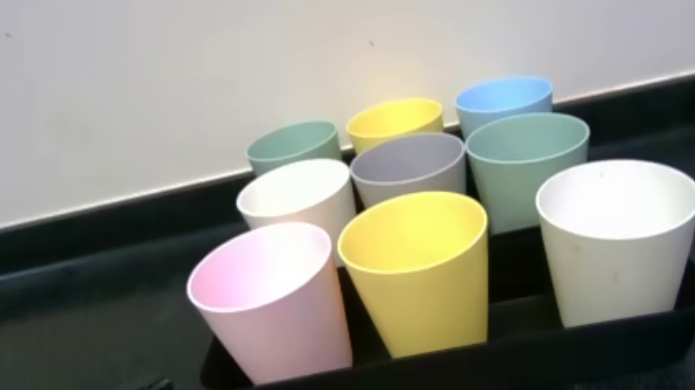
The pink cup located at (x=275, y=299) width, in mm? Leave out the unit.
68
